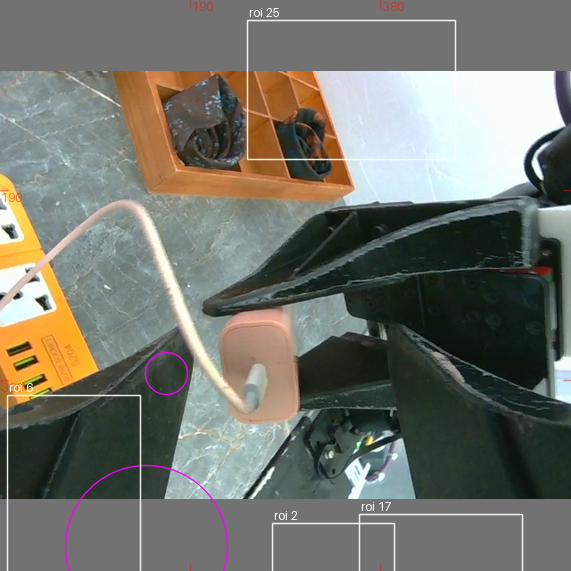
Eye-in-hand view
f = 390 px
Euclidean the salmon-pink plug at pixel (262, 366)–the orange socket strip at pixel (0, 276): 19.1 cm
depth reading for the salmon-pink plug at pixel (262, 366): 14.3 cm
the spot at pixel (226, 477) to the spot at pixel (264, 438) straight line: 5.8 cm
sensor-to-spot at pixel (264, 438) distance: 39.1 cm
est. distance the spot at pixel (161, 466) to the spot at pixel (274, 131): 43.7 cm
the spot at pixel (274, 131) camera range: 47.7 cm
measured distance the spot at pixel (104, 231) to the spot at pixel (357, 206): 23.8 cm
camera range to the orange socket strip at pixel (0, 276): 23.5 cm
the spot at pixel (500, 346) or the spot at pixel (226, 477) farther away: The spot at pixel (226, 477)
